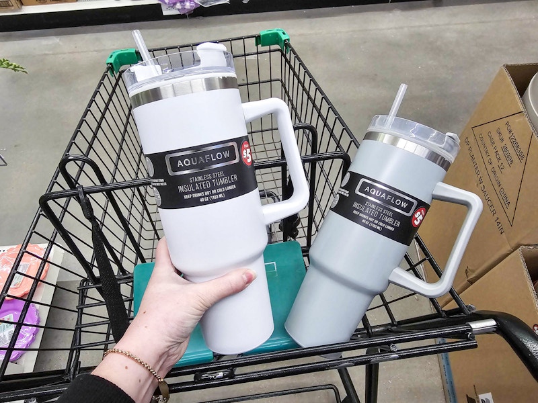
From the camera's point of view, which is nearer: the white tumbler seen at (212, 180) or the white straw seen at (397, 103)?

the white tumbler

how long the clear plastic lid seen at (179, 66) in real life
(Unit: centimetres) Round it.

9 centimetres

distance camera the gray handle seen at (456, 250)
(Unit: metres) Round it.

0.39 metres

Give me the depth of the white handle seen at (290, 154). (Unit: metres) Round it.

0.42 metres

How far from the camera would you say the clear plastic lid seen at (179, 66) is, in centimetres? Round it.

37 centimetres

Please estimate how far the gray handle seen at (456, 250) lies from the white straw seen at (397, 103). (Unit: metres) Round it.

0.15 metres

